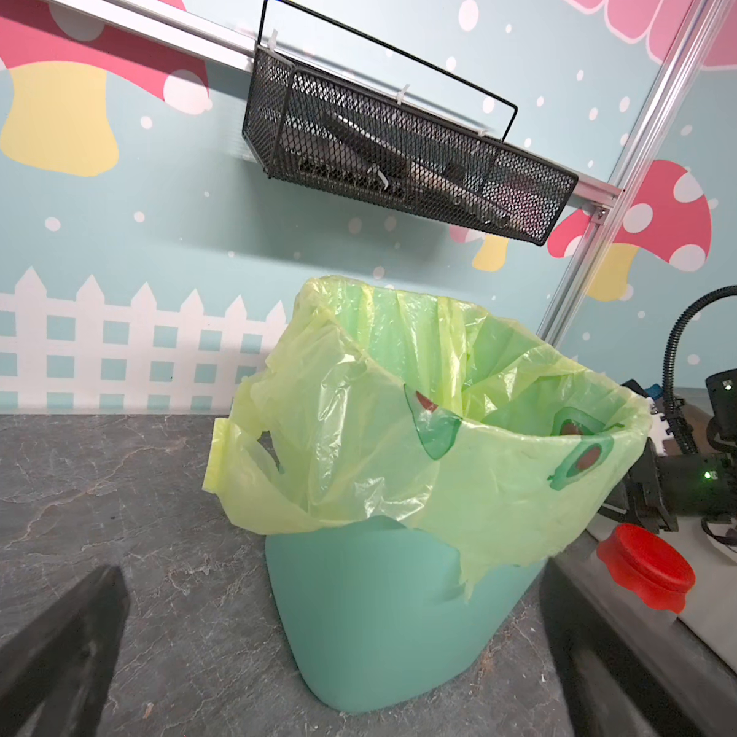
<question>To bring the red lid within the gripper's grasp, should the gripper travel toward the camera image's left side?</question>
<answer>no</answer>
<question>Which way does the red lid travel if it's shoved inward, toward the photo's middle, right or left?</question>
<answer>left</answer>
